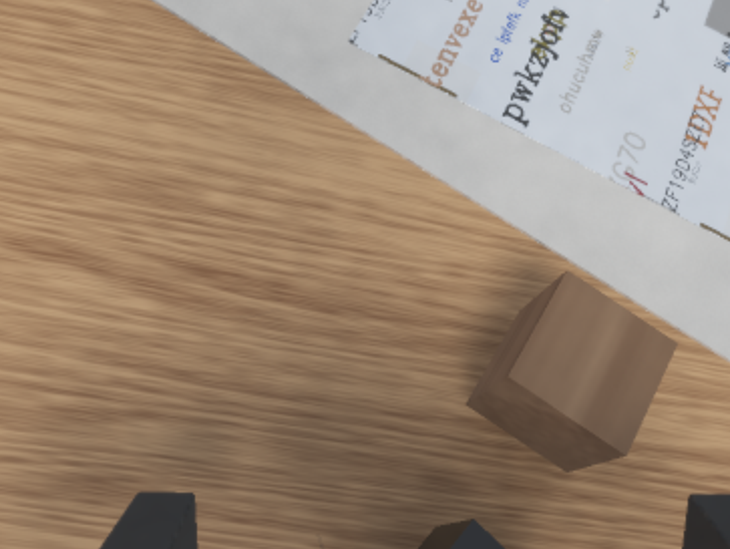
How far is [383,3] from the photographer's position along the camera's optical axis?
0.218m

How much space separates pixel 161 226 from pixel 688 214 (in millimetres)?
142

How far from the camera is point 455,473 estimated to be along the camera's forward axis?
0.175 meters

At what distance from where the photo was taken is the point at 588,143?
21.4 centimetres

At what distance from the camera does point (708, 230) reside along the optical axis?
21.1 cm

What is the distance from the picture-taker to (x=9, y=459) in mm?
160

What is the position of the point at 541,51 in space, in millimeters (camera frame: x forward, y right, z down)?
(222, 52, -65)

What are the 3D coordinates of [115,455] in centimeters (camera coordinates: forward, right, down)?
(16.4, -5.3, 3.8)

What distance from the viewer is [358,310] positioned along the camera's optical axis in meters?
0.185

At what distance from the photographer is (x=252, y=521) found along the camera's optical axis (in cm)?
16.4

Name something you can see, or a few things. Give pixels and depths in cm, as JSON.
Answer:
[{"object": "cube", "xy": [574, 375], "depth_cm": 15.7}]

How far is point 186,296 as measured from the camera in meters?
0.179
